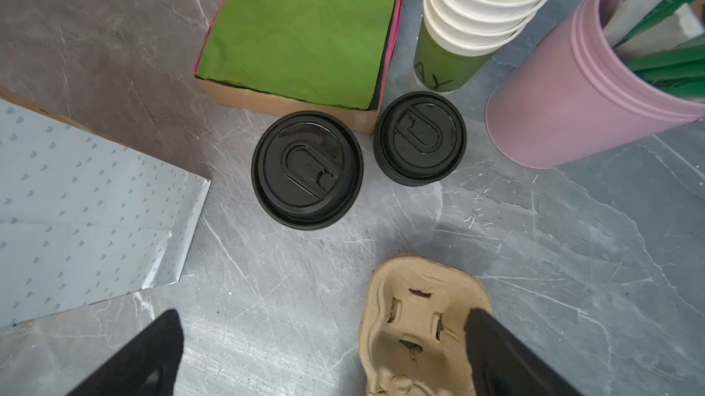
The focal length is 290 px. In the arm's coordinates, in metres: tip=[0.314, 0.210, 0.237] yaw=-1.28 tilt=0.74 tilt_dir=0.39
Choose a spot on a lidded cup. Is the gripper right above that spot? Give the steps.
Lidded cup: pixel (307, 169)
Where the gripper would land: (344, 271)
Error right in the image: about -0.023 m
Error up in the image: about 0.075 m
Image right, in the arm's axes = (cos(yaw), sin(yaw)) = (cos(-1.28), sin(-1.28)) = (0.287, -0.958)
Image up, in the arm's axes = (-sin(yaw), cos(yaw)) = (0.958, 0.287)
Move = error right * image right + error up * image up = -0.023 * (0.287, -0.958) + 0.075 * (0.958, 0.287) = (0.065, 0.044) m
Target = tip + move = (0.314, 0.210) + (0.065, 0.044) = (0.379, 0.254) m
Distance to move = sqrt(0.065^2 + 0.044^2) = 0.078 m
Lined up (within 0.02 m)? 0.078 >= 0.02, so no
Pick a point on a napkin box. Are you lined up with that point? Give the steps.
Napkin box: pixel (242, 96)
Where the gripper would land: (344, 271)
Error right in the image: about -0.112 m
Error up in the image: about 0.178 m
Image right, in the arm's axes = (cos(yaw), sin(yaw)) = (cos(-1.28), sin(-1.28)) = (0.287, -0.958)
Image up, in the arm's axes = (-sin(yaw), cos(yaw)) = (0.958, 0.287)
Move = error right * image right + error up * image up = -0.112 * (0.287, -0.958) + 0.178 * (0.958, 0.287) = (0.138, 0.158) m
Target = tip + move = (0.314, 0.210) + (0.138, 0.158) = (0.452, 0.368) m
Distance to move = sqrt(0.138^2 + 0.158^2) = 0.210 m
Lined up (within 0.02 m)? 0.210 >= 0.02, so no
